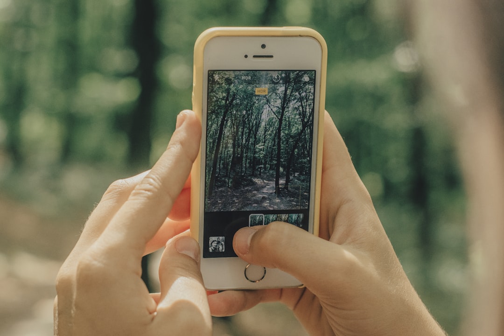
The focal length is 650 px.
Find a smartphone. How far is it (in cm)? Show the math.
Pixel: (255, 144)
Edge pixels: (237, 287), (269, 29)
Apparent size = sqrt((269 - 237)^2 + (287 - 29)^2) = 260 px
Physical size ≈ 12.3 cm
Distance from the camera = focal length * physical size / apparent size = 650 * 12.3 / 260 = 30.8 cm
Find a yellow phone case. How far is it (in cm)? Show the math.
Pixel: (199, 103)
Edge pixels: (198, 240), (264, 28)
Apparent size = sqrt((264 - 198)^2 + (240 - 28)^2) = 222 px
Physical size ≈ 10.4 cm
Distance from the camera = focal length * physical size / apparent size = 650 * 10.4 / 222 = 30.5 cm
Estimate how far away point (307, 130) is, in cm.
31.3
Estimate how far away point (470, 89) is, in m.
0.461
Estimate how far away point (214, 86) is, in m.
0.301
